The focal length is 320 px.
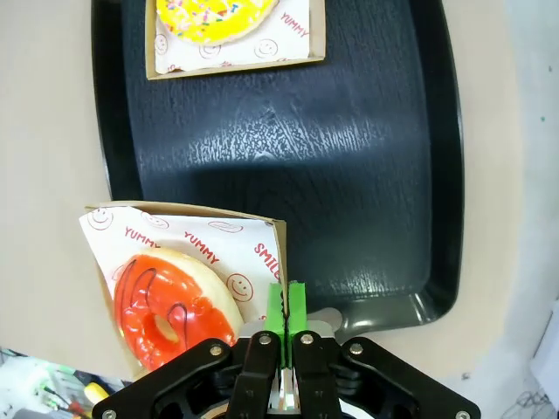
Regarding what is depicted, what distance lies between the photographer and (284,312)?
0.398 feet

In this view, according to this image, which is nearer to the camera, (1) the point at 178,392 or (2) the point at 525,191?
(1) the point at 178,392

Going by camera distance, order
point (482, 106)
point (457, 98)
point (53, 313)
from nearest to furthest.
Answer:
1. point (457, 98)
2. point (482, 106)
3. point (53, 313)

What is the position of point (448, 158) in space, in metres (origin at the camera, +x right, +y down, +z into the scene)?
(0.125, -0.044, 0.216)

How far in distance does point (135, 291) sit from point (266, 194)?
13.6cm

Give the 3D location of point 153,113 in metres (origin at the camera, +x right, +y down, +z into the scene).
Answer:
(-0.111, -0.087, 0.245)

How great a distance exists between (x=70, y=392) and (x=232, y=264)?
2.697 ft

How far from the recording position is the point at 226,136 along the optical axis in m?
0.244

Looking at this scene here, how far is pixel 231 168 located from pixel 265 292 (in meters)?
0.130

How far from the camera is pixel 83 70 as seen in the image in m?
0.240

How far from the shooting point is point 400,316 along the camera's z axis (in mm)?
256

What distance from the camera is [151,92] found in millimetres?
240

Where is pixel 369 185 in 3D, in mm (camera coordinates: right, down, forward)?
(68, -24, 243)

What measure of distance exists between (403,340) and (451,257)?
0.333 feet

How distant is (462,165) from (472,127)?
47mm

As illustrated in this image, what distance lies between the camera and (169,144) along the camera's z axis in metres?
0.251

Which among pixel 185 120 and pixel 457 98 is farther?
pixel 185 120

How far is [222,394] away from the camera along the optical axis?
0.095m

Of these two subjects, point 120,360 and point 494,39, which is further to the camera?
point 120,360

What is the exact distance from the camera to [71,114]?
25.4 cm

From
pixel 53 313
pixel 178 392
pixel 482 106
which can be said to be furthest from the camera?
pixel 53 313

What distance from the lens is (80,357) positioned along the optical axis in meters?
0.349

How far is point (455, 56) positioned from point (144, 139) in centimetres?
27.2
